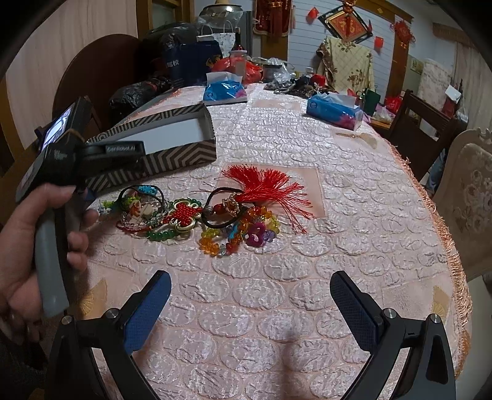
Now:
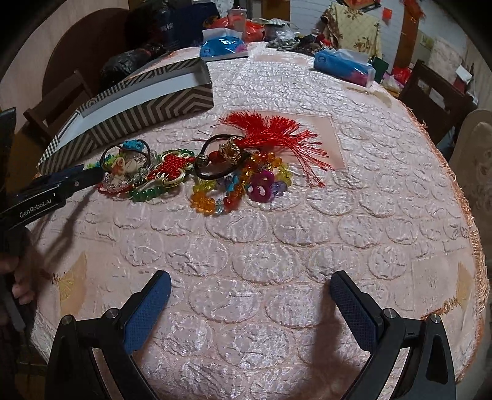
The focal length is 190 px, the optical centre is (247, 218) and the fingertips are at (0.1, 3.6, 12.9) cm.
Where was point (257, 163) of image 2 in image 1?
[252, 216]
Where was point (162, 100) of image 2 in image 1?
[172, 151]
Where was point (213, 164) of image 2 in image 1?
[217, 214]
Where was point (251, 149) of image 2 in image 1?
[248, 204]
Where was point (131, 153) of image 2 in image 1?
[145, 196]
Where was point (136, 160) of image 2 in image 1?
[150, 204]
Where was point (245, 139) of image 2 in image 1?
[243, 194]
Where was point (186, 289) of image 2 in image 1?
[196, 312]
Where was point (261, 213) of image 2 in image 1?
[255, 255]
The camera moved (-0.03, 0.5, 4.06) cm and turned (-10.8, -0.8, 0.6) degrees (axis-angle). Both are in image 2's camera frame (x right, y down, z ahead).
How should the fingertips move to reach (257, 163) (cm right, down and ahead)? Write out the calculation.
Same point in image 1: (252, 216)
Lens distortion: small
With the camera's turn undone = (252, 216) rotated by (10.8, 0.8, -0.6) degrees = (255, 180)
Shift in y = 180 - 163 = 17 px
Pixels from centre = 180 - 218 = -38 px
Depth = (focal length * move down - pixels from centre * move ahead) / shift = (190 * 0.5 - (-38) * 4.06) / 17 = (95 - (-154.28)) / 17 = 249.28 / 17 = 14.7 cm
Right of the camera ~ 0.8 cm
Down from the camera ~ -4.4 cm
Offset = (right, down, depth) - fingertips = (0.8, -4.4, 14.7) - (0.1, 3.6, 12.9) = (0.7, -8.0, 1.8) cm
If I closed now, would that point be between the fingertips? no
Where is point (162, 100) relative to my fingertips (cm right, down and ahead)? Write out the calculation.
Same point in image 1: (172, 151)
Lens distortion: too large to triangulate
Estimated depth ~ 18.1 cm
Right of the camera ~ -10.3 cm
Down from the camera ~ -14.4 cm
Offset = (right, down, depth) - fingertips = (-10.3, -14.4, 18.1) - (0.1, 3.6, 12.9) = (-10.4, -18.0, 5.2) cm
If I closed now, would that point be between the fingertips? no
